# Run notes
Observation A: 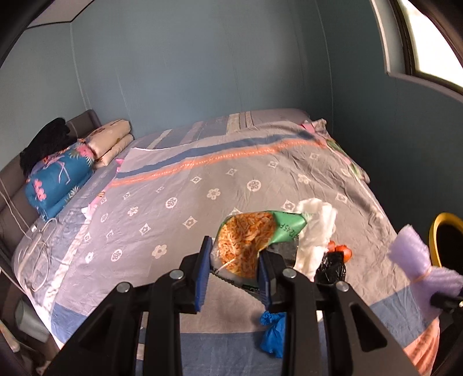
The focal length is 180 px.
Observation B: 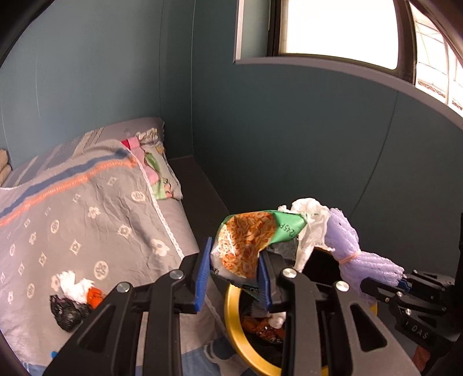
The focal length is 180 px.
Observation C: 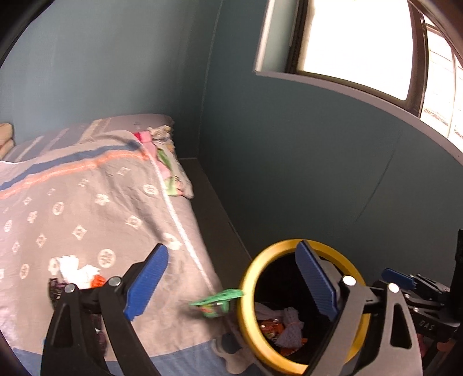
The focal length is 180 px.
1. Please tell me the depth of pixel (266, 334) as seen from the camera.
351 millimeters.
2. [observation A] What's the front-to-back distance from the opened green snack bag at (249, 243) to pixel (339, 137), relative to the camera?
1225 millimeters.
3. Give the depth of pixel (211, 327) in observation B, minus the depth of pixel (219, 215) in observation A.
-267 millimeters.
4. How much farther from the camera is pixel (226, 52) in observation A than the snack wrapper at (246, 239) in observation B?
1046 millimeters.
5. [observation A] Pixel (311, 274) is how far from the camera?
121 millimeters.
